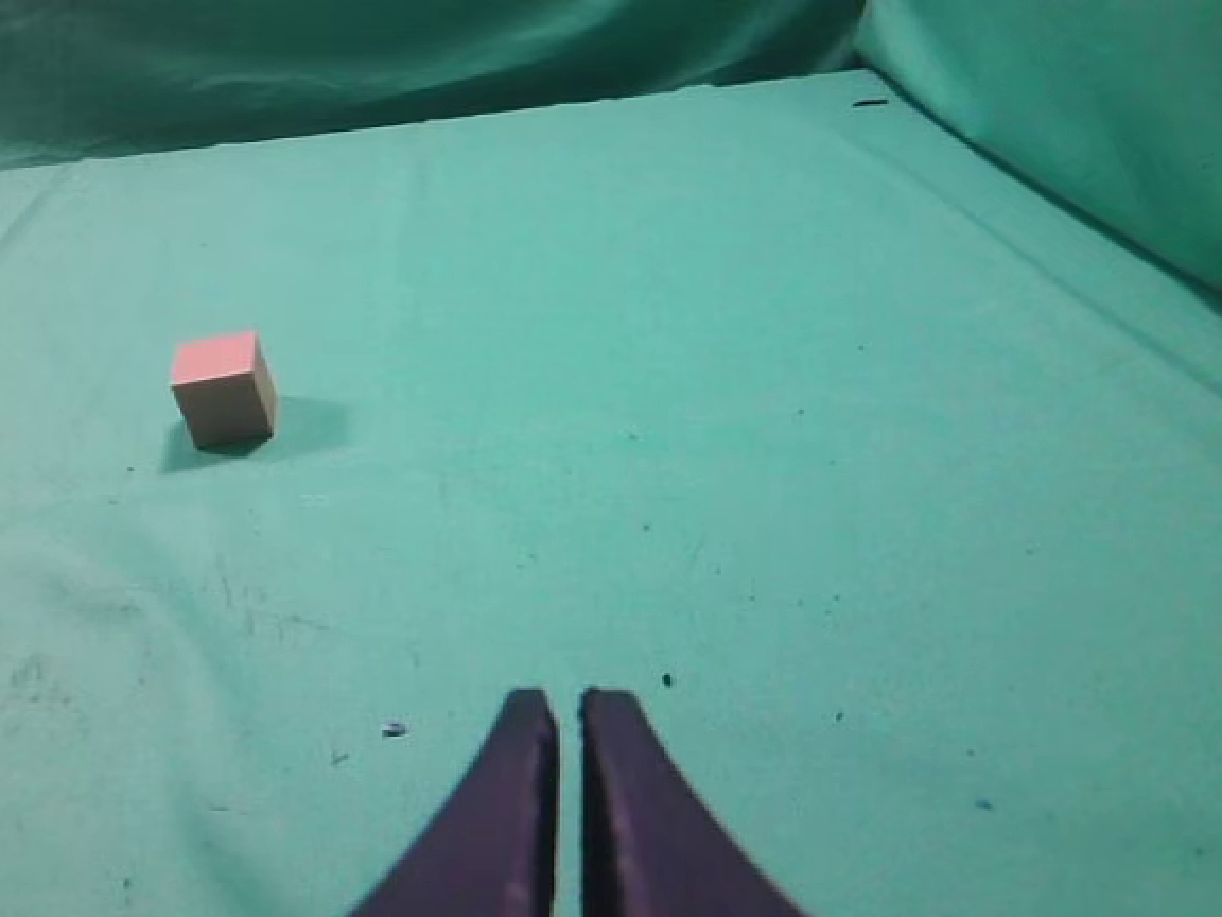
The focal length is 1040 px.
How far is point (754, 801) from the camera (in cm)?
25.4
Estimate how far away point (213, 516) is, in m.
0.348
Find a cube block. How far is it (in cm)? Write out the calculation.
Pixel: (225, 389)
Edges: (213, 339), (233, 445)
Span in pixels = sqrt((233 - 213)**2 + (445 - 339)**2) = 108 px
Real span ~ 3.8 cm
Distance from the camera = focal length * real span / span in pixels = 1040 * 3.8 / 108 = 36.6 cm
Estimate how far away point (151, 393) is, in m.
0.406
